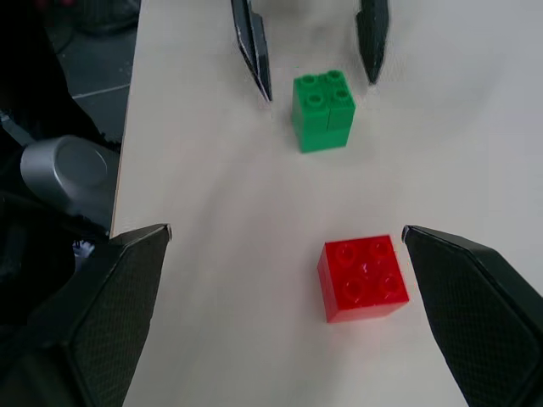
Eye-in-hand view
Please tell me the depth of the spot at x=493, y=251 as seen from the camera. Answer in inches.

about 2.9 inches

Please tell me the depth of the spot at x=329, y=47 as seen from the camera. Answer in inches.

about 10.4 inches

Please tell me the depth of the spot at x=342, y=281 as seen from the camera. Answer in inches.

about 5.6 inches

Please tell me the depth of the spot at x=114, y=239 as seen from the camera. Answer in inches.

about 3.1 inches

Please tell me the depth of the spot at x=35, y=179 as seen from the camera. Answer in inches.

about 13.9 inches

